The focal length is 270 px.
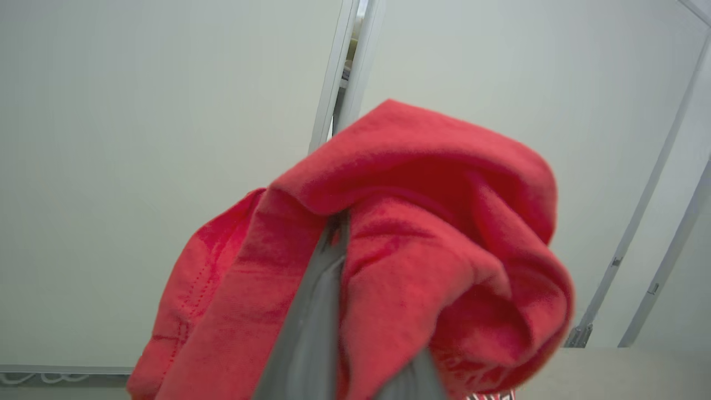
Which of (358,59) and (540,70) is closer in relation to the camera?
(358,59)

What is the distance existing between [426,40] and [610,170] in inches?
29.30

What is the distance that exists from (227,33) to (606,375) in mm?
860

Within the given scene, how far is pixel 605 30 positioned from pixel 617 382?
2.607ft

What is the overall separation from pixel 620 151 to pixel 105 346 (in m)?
1.43

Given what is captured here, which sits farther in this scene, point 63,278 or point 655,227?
point 655,227

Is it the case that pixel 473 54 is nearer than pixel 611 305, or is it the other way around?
pixel 473 54

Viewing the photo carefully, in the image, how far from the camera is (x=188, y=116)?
0.46m

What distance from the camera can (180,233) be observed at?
0.51 meters

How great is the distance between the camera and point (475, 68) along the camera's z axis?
58.8 centimetres

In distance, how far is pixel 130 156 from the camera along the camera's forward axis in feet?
1.47

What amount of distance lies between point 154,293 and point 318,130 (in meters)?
0.46

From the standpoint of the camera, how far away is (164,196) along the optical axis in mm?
484

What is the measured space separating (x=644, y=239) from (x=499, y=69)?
0.84 m

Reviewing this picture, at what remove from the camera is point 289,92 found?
19.60 inches

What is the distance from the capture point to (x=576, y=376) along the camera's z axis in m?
0.42

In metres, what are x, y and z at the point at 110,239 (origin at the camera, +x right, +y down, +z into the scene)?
(-0.439, 0.075, 0.476)

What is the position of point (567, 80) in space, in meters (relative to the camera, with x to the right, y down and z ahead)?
(0.541, -0.296, 0.664)

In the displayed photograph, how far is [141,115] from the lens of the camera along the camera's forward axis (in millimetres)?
438

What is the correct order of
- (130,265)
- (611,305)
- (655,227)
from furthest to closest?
1. (611,305)
2. (655,227)
3. (130,265)

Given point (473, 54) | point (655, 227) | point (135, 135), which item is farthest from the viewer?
point (655, 227)

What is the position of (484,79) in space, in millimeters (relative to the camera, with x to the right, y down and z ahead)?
(294, -267, 601)

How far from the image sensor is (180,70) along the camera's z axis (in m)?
0.44
